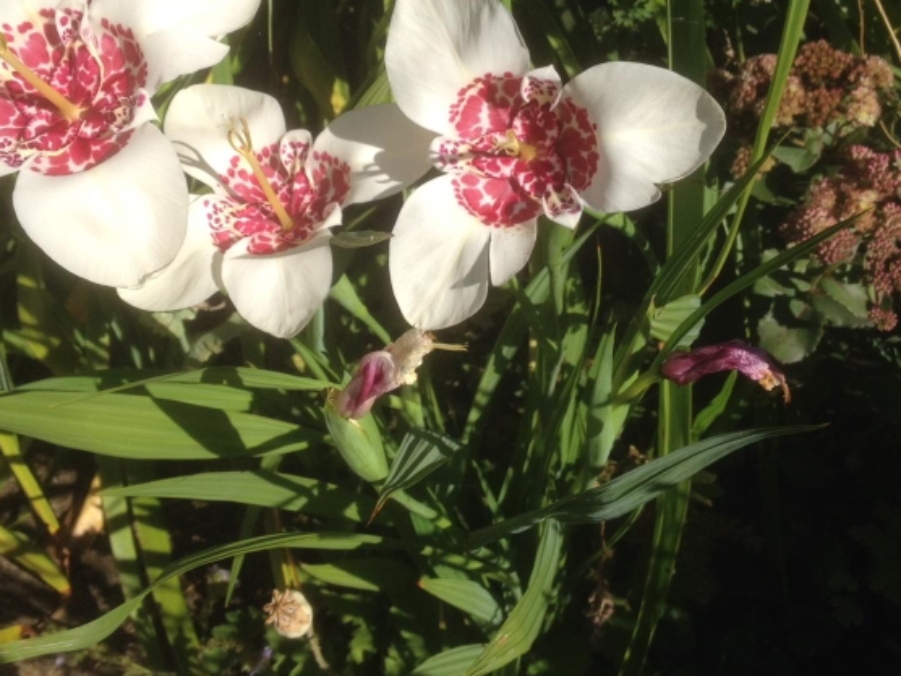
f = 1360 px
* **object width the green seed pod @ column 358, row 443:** 0.012 metres
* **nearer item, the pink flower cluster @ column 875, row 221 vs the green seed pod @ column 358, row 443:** The green seed pod
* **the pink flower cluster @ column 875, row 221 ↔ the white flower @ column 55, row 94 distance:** 0.255 metres
